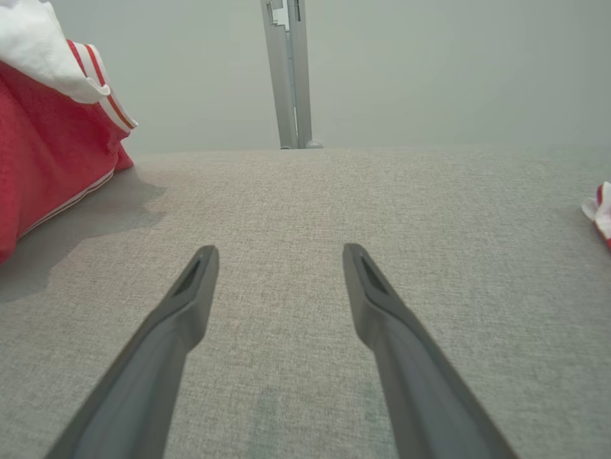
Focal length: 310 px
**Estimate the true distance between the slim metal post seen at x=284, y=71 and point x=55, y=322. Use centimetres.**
47.6 cm.

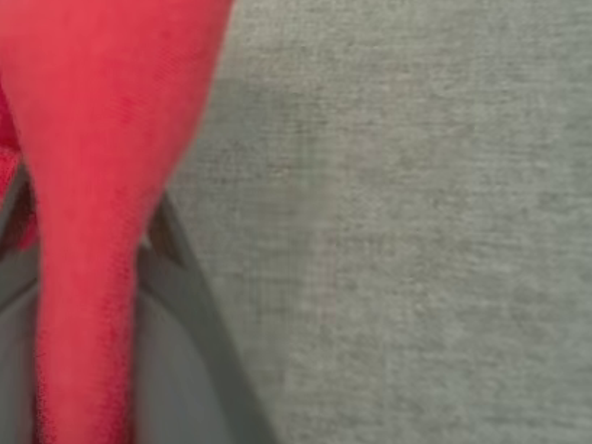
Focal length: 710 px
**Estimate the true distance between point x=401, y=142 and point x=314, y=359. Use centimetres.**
4.5 cm.

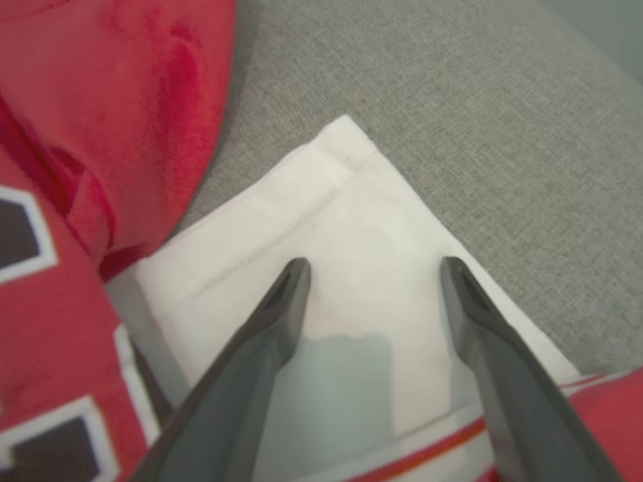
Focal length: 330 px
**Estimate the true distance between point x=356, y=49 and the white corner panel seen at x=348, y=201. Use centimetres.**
8.2 cm.

